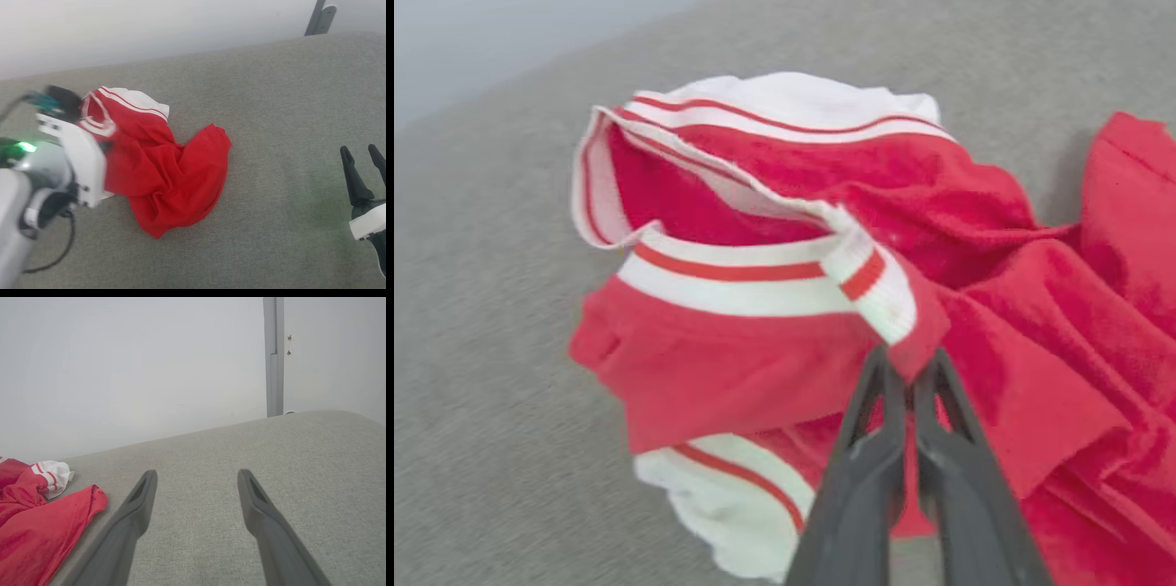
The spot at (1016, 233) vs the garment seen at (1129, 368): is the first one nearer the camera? No
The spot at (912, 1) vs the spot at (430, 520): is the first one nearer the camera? No
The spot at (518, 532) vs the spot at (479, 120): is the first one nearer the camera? Yes
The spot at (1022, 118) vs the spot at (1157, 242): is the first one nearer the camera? No
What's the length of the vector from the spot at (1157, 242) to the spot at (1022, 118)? Best guess: 111 mm.
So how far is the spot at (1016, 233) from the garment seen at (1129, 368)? 65 mm or so.
